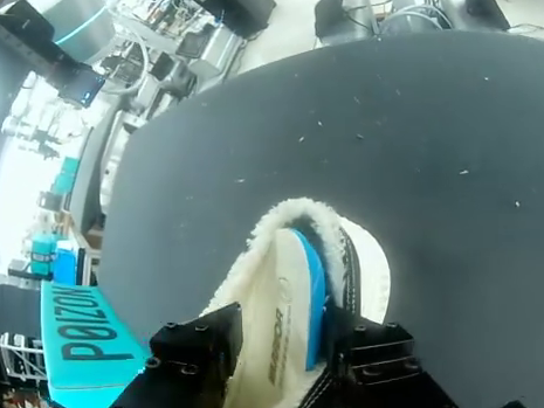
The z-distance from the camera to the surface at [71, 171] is 188.0 cm.
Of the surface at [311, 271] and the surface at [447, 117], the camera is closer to the surface at [311, 271].
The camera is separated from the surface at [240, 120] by 24.6 cm.
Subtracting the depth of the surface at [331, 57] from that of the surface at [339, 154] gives -2.8 cm.
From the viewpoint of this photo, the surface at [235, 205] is 21.7 cm away.
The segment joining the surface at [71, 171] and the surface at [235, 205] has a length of 262.0 cm.
